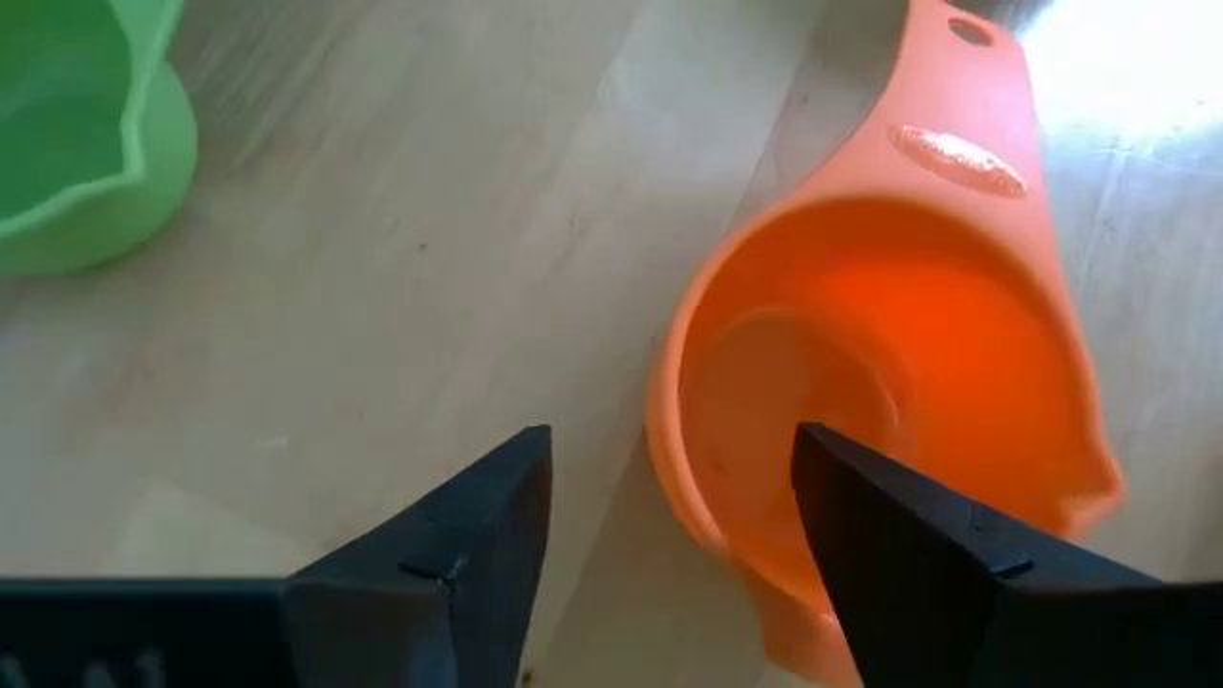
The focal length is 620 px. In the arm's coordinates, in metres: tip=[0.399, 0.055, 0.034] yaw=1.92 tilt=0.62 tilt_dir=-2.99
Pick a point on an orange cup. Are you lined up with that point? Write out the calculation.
Orange cup: pixel (899, 409)
Where the gripper would land if lowered vertically: (640, 470)
Gap right in the picture ≈ 0.060 m
Gap up in the picture ≈ 0.014 m
Picture right, in the arm's axes = (cos(yaw), sin(yaw)) = (cos(1.92), sin(1.92)) = (-0.342, 0.940)
Picture up, in the arm's axes = (-sin(yaw), cos(yaw)) = (-0.940, -0.342)
Move = gap right × picture right + gap up × picture up = 0.060 × (-0.342, 0.940) + 0.014 × (-0.940, -0.342) = (-0.034, 0.052) m
Target = tip + move = (0.399, 0.055) + (-0.034, 0.052) = (0.365, 0.107) m
Length of the move = √((-0.034)² + 0.052²) = 0.062 m
Lined up (within 0.02 m)? 0.062 ≥ 0.02, so no
